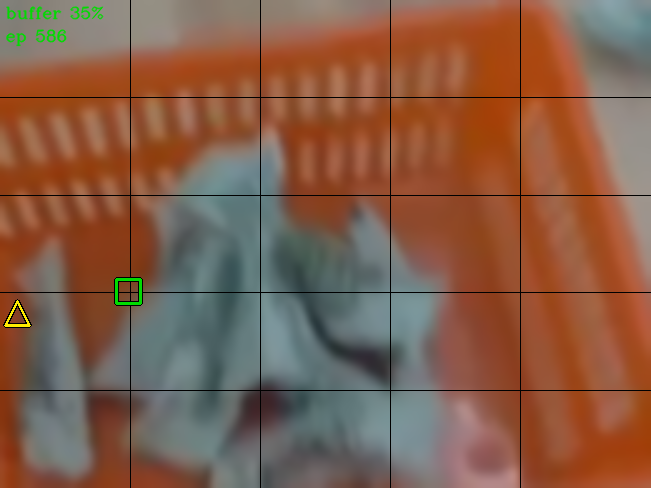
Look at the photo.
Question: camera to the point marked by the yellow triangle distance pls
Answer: Approximately 10.1 in.

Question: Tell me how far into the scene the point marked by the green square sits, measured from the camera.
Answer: It's about 10.4 in away.

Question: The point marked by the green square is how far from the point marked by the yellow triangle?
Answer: Somewhere around 1.1 in.

